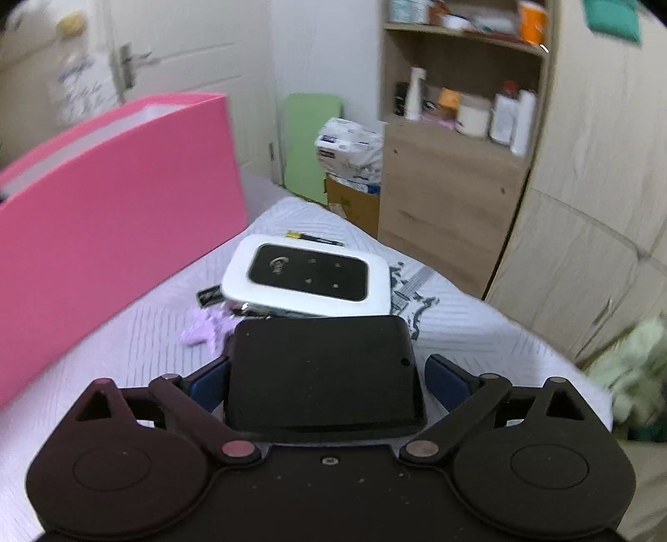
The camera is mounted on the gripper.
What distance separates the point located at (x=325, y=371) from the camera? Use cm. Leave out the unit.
12.0
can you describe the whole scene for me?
it's an indoor room with a pale, ribbed cloth in the foreground holding a few small items and a pink box. a dark gripper reaches in from the bottom around a flat black object. behind are a white door, a light green panel and wooden shelves with bottles and jars.
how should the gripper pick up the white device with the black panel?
grip it gently by its sides and keep pressure off the glossy black panel.
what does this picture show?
a dark gripper is around a flat black object on a pale cloth-covered surface, with a white and black device and a big pink box nearby.
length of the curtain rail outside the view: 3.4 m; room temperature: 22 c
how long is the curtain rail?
3.4 m
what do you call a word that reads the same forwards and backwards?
it's called a palindrome, like 'level'.
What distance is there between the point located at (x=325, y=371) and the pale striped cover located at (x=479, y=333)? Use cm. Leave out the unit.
11.1
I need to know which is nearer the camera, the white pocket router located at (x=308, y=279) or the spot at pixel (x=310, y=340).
spot at pixel (x=310, y=340)
